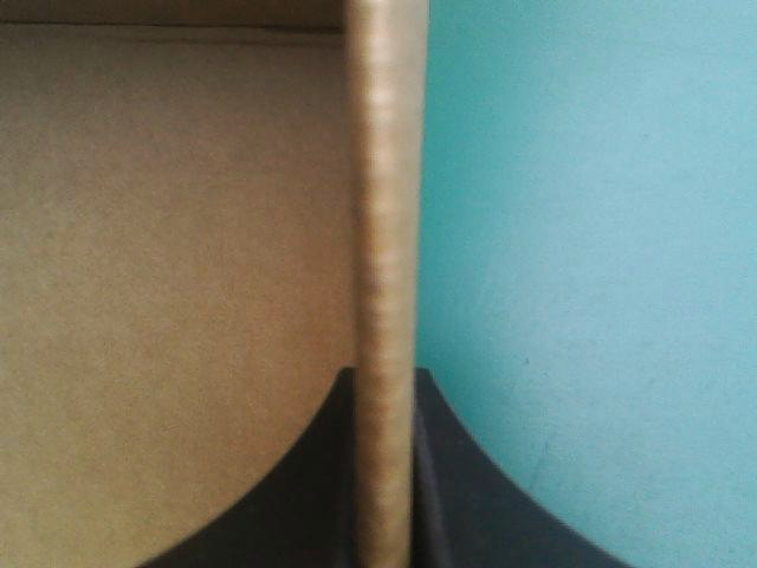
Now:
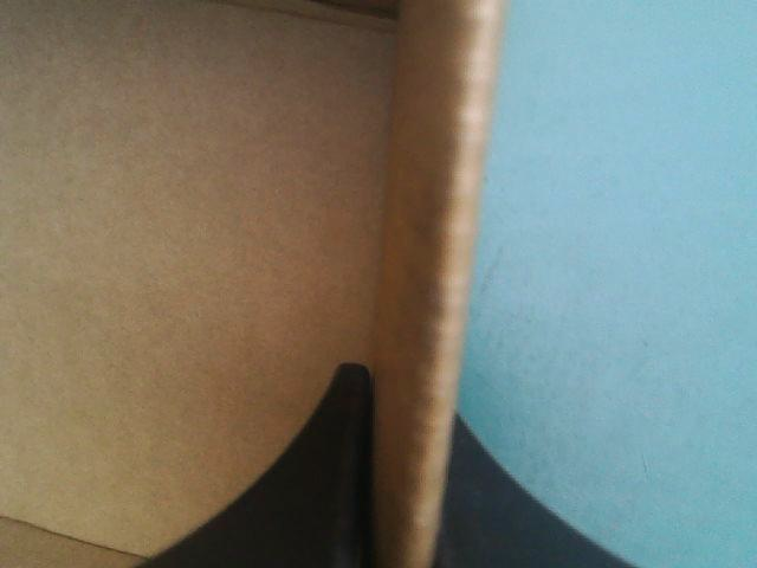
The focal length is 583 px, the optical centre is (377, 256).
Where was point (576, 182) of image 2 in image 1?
[621, 388]
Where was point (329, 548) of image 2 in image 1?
on the gripper
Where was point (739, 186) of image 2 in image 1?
out of view
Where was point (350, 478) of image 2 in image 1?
on the gripper
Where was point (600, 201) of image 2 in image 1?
[649, 409]
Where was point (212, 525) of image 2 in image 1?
on the gripper
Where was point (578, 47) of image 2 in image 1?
[614, 250]
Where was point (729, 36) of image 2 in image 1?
out of view
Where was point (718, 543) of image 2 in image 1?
out of view
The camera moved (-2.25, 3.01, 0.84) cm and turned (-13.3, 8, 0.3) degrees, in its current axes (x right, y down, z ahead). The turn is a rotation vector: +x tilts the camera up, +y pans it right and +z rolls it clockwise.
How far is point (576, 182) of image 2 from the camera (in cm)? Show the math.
Match in image 1: (621, 388)
Lens distortion: small
With the camera's turn undone = (621, 388) rotated by (13.3, -8, -0.3) degrees = (526, 246)
Parallax in y = 246 - 182 = 64 px
Pixels from centre = 246 - 256 = -10 px
Depth = (focal length * move down - pixels from centre * move ahead) / parallax = (583 * 3.01 - (-10) * 0.84) / 64 = (1754.83 - (-8.4)) / 64 = 1763.23 / 64 = 27.6 cm
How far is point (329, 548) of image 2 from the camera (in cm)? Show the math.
Match in image 1: it moves with the camera, so can't triangulate
Estimated depth ~ 6.2 cm
